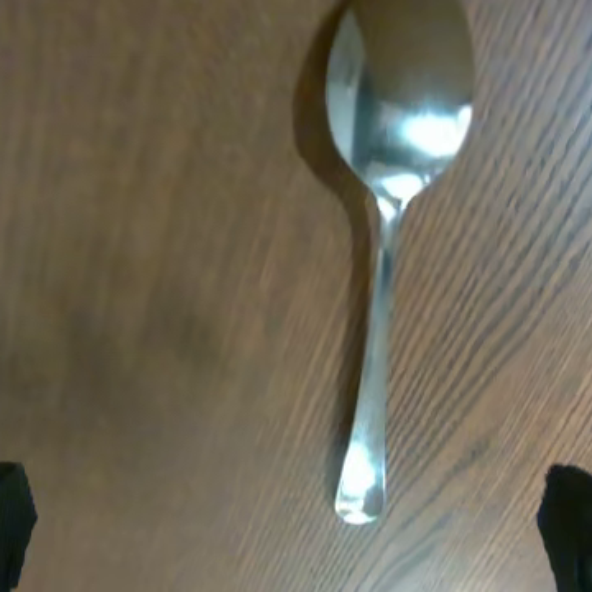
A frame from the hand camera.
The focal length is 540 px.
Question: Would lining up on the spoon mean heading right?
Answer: Yes

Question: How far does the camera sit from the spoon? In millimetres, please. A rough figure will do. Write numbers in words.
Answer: One hundred fifty-eight millimetres

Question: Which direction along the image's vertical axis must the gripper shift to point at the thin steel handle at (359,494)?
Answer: Down

